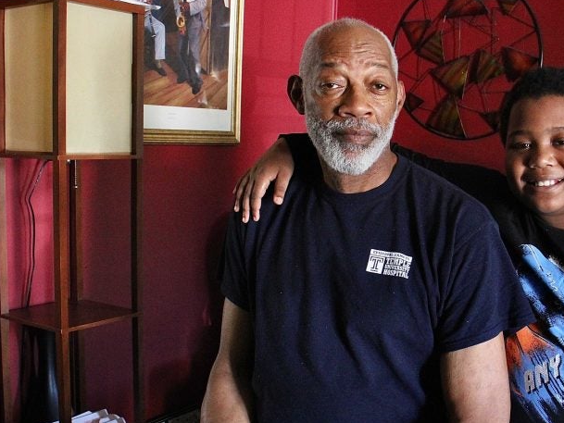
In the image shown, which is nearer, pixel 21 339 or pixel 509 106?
pixel 509 106

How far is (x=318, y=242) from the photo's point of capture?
1.53m

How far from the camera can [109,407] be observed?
2.57 m

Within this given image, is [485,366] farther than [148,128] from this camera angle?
No

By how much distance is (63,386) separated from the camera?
2016 mm

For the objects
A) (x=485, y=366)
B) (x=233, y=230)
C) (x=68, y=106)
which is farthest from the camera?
(x=68, y=106)

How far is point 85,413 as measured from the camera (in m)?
2.30

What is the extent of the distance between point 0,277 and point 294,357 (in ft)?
3.42

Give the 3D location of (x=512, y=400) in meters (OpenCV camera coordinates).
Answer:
(0.49, 0.40, 1.48)

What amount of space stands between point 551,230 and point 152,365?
5.60 ft

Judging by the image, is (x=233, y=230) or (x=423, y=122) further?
(x=423, y=122)

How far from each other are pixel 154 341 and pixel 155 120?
2.68ft

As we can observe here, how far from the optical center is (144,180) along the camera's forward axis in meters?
2.63

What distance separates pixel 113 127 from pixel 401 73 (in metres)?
1.73

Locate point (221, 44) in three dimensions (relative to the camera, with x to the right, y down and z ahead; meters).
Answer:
(-0.23, -0.66, 2.88)

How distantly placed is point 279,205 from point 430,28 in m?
2.01

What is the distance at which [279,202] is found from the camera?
1590 millimetres

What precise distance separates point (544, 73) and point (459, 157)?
65.9 inches

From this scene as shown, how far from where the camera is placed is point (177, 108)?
2686 mm

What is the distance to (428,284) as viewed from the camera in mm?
1403

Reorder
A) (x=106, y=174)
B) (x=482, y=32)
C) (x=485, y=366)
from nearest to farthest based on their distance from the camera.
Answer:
(x=485, y=366)
(x=106, y=174)
(x=482, y=32)

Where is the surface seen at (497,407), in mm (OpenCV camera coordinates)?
(420, 383, 1353)

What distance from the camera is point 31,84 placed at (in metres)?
2.01
